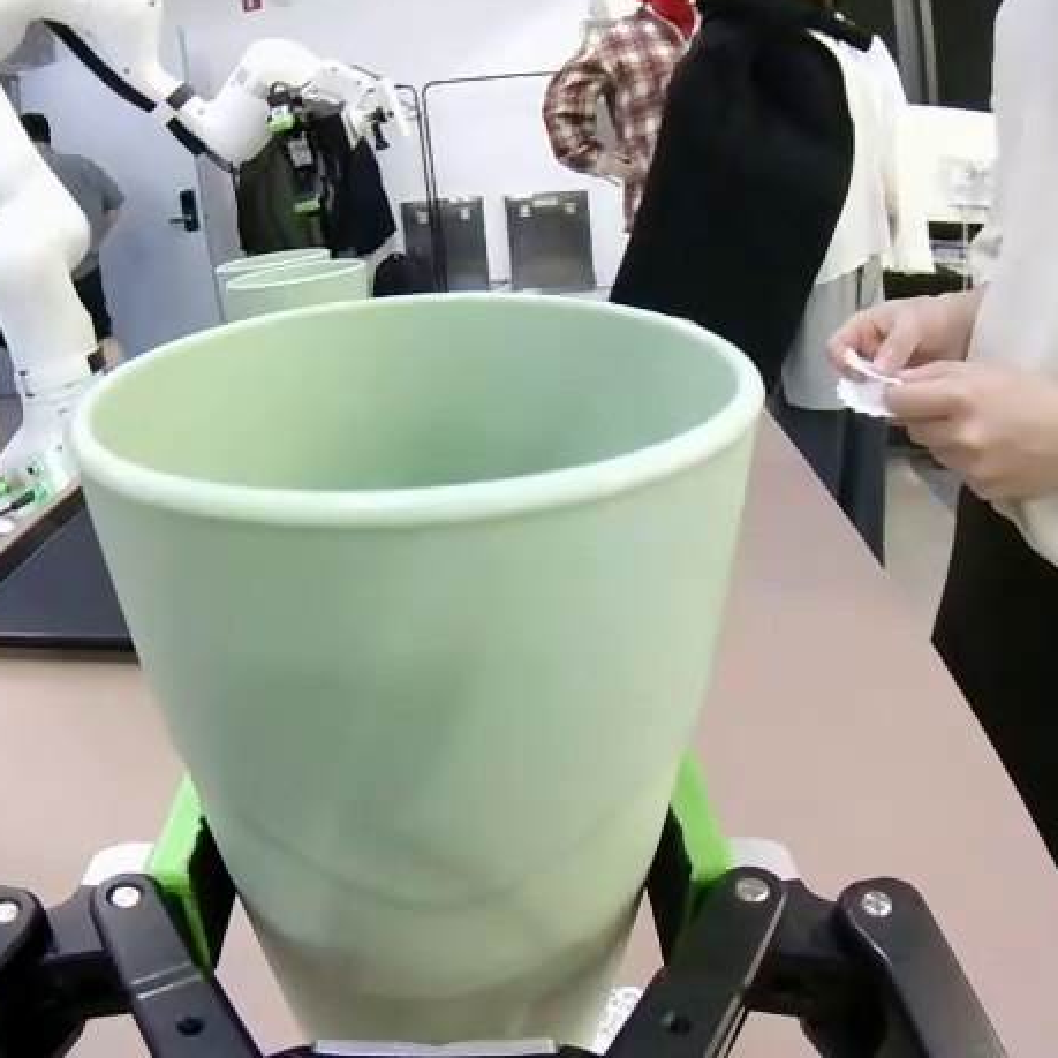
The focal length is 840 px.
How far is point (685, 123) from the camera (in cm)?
152.1
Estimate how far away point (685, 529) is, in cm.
7.1
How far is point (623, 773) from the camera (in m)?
0.08
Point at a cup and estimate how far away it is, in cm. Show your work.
Pixel: (323, 280)
Edges: (224, 299), (367, 274)
Span in the image = sqrt((367 - 224)^2 + (299 - 274)^2) = 145 px
Real span: about 8.6 cm
Distance = focal length * real span / span in the image = 840 * 8.6 / 145 = 49.8 cm
